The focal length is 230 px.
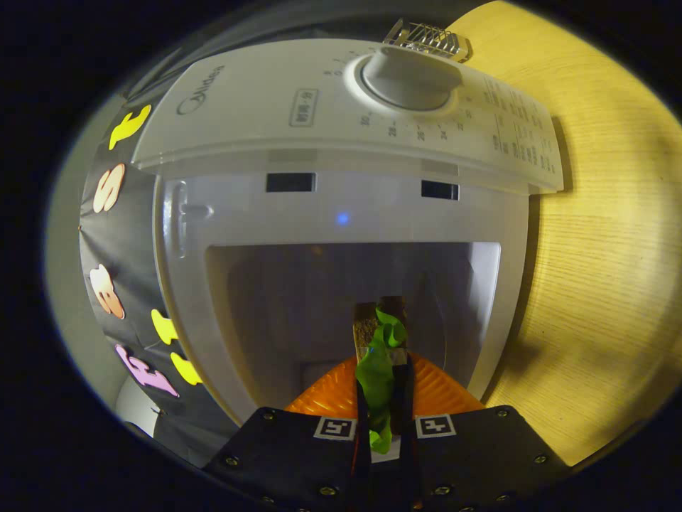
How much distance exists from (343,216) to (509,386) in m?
0.24

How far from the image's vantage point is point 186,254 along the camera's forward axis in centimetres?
9.7

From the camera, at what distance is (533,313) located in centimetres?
13.7

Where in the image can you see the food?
(379,370)

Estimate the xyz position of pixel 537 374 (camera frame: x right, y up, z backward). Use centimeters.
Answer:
(16.1, -11.8, -11.9)

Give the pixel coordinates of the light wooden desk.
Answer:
(621, 249)

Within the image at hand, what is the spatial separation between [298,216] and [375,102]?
6.3cm

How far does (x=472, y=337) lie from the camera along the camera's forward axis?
15.6cm

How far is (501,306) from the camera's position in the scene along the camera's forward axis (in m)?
0.14

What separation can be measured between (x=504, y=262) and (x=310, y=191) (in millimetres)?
131

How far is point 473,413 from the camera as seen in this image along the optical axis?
2.10 inches

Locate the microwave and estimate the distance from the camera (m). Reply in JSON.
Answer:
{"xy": [351, 214], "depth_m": 0.106}

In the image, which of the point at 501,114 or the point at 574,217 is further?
the point at 574,217

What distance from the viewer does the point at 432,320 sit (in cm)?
18.5

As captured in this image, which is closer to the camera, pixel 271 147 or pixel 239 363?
pixel 271 147

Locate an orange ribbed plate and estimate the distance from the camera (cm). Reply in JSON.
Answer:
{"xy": [435, 395], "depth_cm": 7.6}

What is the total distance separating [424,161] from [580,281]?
0.462 ft

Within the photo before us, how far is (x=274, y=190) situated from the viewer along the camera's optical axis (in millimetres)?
97

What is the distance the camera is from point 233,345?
12.0 cm

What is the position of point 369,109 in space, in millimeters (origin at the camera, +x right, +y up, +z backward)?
(7, 61, -68)

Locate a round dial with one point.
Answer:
[409, 79]

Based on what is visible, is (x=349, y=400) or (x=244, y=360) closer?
(x=349, y=400)
